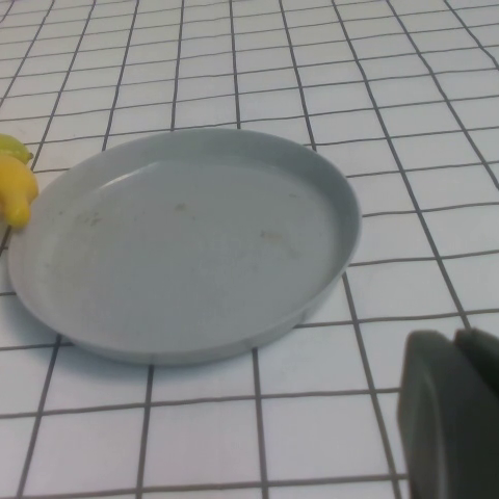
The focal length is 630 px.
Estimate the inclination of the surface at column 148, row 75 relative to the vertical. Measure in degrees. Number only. 90
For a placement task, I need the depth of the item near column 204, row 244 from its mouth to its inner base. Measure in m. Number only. 0.015
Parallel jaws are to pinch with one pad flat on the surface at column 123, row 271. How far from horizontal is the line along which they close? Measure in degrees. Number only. 89
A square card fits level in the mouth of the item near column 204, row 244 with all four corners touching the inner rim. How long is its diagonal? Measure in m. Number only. 0.183
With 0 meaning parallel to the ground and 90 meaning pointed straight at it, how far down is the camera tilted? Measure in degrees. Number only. 40
